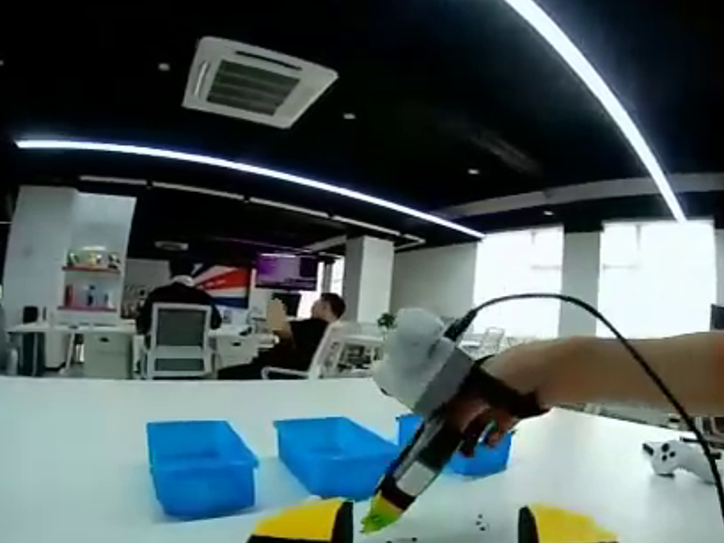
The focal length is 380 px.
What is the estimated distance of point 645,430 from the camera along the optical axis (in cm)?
64.3

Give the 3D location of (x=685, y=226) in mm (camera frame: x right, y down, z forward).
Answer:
(3458, -686, 2997)

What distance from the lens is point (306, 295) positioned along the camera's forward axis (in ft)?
11.822

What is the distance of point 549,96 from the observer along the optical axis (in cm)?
236.6

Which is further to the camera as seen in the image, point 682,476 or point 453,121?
point 453,121

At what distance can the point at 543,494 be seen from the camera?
1.257ft

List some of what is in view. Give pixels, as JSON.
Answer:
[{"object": "white table", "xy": [25, 517]}]

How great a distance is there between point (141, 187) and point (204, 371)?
3252mm

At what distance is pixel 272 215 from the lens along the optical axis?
5467 mm

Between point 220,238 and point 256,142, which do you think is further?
point 220,238

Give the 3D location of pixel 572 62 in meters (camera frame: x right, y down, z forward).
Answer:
(1.099, -1.254, 1.667)

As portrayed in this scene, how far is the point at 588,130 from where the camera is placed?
2.624m

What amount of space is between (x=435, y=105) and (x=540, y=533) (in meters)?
3.088

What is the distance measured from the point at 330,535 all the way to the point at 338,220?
543.1 centimetres

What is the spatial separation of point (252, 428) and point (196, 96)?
8.311 feet

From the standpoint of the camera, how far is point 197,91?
2.265 metres

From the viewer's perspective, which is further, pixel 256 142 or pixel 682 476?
pixel 256 142

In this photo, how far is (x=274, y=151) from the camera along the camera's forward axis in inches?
144.55
